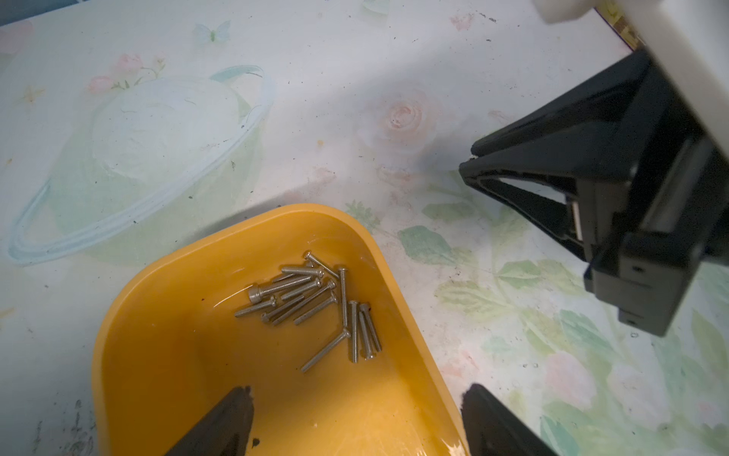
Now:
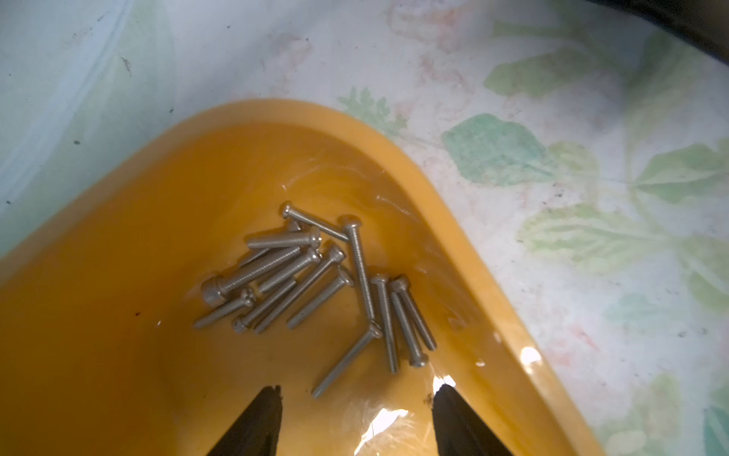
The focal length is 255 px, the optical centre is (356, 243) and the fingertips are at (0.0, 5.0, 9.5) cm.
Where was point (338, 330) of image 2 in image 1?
[323, 331]
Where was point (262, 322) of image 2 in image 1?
[278, 318]
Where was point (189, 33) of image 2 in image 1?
[272, 157]
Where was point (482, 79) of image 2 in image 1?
[421, 209]
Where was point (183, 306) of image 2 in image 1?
[228, 301]
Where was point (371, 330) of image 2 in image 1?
[344, 331]
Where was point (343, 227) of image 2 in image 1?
[337, 270]
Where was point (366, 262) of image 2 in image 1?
[347, 292]
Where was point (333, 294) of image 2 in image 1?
[325, 307]
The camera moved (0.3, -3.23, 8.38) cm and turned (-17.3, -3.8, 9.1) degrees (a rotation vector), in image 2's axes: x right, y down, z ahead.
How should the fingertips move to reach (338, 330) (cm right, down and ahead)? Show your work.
Match in image 1: (323, 331)
Lens distortion: small
Without the rotation = (323, 331) rotated by (17.3, 3.8, -9.1) degrees = (349, 253)
Parallax in y = 253 - 330 = -77 px
Pixels from centre = 253 - 243 = 10 px
Depth = (focal length · move down - pixels from centre · move ahead) / parallax = (255 · (-3.23) - 10 · 8.38) / (-77) = (-823.65 - 83.8) / (-77) = -907.45 / (-77) = 11.8 cm
Right of the camera ≈ -0.9 cm
Down from the camera ≈ 3.7 cm
Offset = (right, down, depth) - fingertips = (-0.9, 3.7, 11.8) - (0.0, 5.0, 9.5) = (-0.9, -1.3, 2.3) cm
Would the fingertips close on that exact spot? no
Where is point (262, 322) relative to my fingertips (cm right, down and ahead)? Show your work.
Match in image 1: (278, 318)
Lens distortion: small
Without the rotation = (278, 318) rotated by (17.3, 3.8, -9.1) degrees = (305, 248)
Parallax in y = 248 - 322 = -74 px
Pixels from centre = 248 - 243 = 5 px
Depth = (focal length · move down - pixels from centre · move ahead) / parallax = (255 · (-3.23) - 5 · 8.38) / (-74) = (-823.65 - 41.9) / (-74) = -865.55 / (-74) = 11.7 cm
Right of the camera ≈ -4.3 cm
Down from the camera ≈ 3.4 cm
Offset = (right, down, depth) - fingertips = (-4.3, 3.4, 11.7) - (0.0, 5.0, 9.5) = (-4.3, -1.6, 2.2) cm
Would the fingertips close on that exact spot? no
